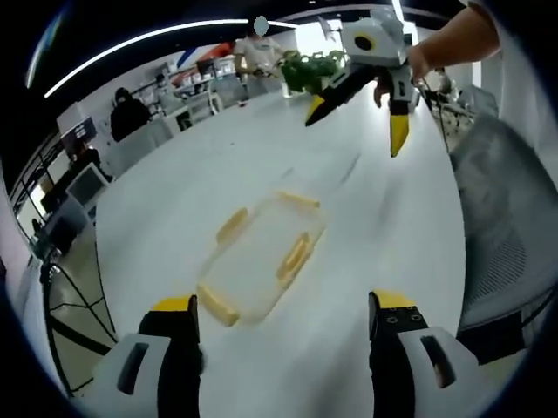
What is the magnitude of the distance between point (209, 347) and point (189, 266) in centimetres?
11.8

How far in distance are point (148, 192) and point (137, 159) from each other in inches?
25.13

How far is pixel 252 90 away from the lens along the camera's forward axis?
1.454 meters

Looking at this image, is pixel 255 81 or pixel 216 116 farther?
pixel 255 81

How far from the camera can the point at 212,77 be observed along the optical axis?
3399mm

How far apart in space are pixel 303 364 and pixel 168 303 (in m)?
0.134

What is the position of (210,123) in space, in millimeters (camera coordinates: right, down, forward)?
(-378, -446, 831)

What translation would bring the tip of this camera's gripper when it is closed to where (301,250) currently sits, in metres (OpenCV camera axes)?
(0.021, -0.007, 0.070)

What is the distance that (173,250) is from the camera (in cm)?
25.3

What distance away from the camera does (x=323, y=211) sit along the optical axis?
0.865 feet

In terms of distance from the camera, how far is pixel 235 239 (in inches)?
9.88

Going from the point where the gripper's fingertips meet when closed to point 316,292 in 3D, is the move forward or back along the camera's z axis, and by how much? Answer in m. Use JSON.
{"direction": "forward", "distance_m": 0.057}

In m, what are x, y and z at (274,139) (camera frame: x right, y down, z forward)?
(-0.026, -0.189, 0.479)

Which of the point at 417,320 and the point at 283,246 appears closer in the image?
the point at 417,320

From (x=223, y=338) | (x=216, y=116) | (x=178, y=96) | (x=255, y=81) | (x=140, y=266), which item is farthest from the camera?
(x=178, y=96)

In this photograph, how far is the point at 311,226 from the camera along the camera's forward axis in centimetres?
24.6

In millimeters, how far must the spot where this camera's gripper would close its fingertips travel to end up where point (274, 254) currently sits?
101

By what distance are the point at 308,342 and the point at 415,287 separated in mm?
131

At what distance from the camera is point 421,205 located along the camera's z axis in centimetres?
23.4

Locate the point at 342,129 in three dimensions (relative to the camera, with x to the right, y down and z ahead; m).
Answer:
(0.168, -0.230, 0.477)

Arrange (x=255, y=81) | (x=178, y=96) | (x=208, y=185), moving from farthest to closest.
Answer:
1. (x=178, y=96)
2. (x=255, y=81)
3. (x=208, y=185)

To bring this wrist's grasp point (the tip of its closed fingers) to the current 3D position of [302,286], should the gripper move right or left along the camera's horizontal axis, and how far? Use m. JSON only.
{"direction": "right", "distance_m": 0.024}

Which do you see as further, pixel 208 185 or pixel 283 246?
pixel 208 185

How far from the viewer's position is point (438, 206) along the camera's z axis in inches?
8.87

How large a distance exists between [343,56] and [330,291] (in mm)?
1033

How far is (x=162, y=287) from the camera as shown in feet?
0.671

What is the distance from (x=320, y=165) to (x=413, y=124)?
17.93 inches
